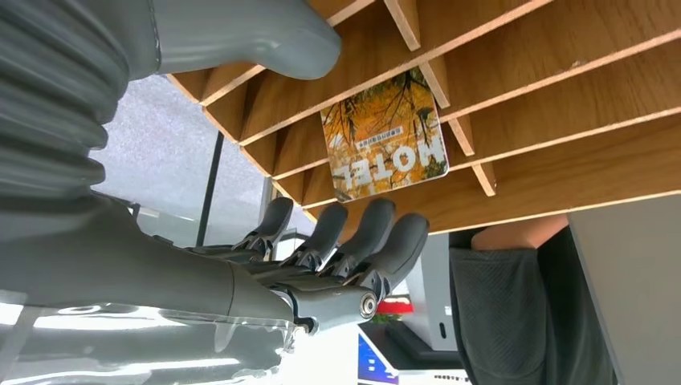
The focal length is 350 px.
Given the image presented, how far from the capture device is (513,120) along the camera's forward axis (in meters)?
0.135

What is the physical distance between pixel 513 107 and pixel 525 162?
0.100ft

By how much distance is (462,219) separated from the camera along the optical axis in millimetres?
162

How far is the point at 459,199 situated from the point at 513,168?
1.08 inches

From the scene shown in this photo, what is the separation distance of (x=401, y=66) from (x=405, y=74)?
2.1 centimetres

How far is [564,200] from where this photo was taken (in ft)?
0.458

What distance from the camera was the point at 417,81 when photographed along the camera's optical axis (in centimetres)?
13.1

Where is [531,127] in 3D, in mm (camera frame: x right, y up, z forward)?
(72, 26, 129)

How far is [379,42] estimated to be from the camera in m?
0.125

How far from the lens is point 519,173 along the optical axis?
15.4cm

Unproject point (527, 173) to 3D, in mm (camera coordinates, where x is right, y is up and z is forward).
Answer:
(83, 10, 152)

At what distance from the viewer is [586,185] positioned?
137 mm

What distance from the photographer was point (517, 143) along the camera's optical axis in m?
0.130

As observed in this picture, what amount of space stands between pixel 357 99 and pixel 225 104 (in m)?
0.063

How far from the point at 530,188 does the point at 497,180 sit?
1.4 centimetres

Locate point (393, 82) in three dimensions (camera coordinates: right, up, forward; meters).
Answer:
(0.021, 0.046, 0.137)

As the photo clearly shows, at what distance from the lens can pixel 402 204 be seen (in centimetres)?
18.7

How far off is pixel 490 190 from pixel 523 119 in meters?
0.033
